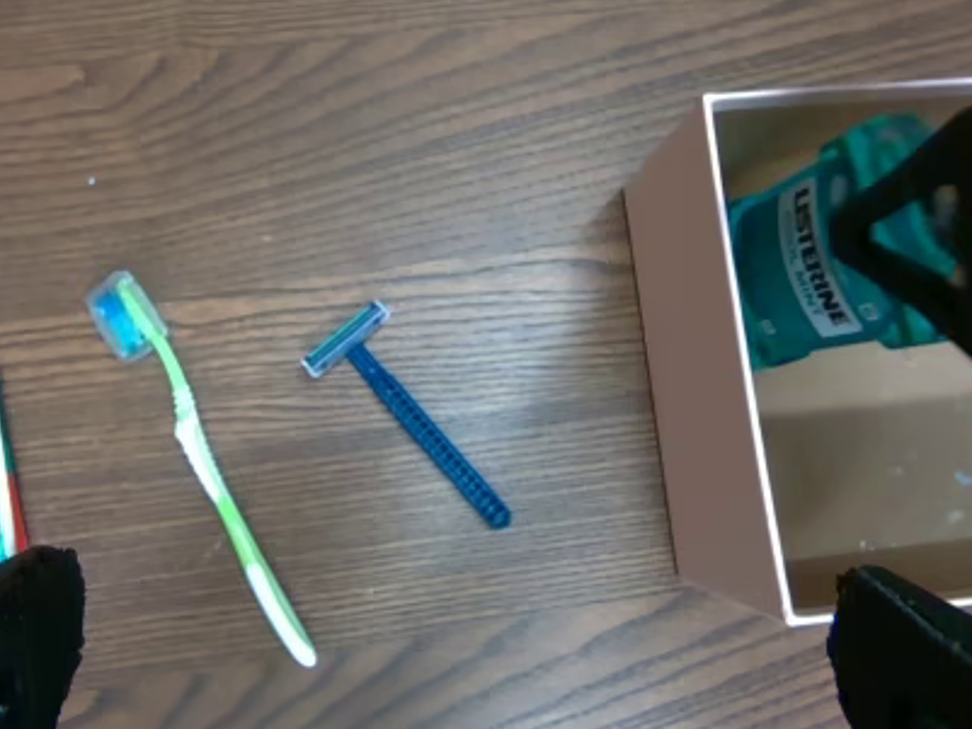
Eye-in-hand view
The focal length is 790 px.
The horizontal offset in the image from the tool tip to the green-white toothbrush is 14.3 centimeters to the left.
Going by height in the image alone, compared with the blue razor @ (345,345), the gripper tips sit lower.
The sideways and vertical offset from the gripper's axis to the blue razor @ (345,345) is 4.7 centimeters to the left and 9.2 centimeters down.
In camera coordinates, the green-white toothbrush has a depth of 34.7 centimeters.
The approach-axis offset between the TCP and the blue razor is 23.4 centimeters.
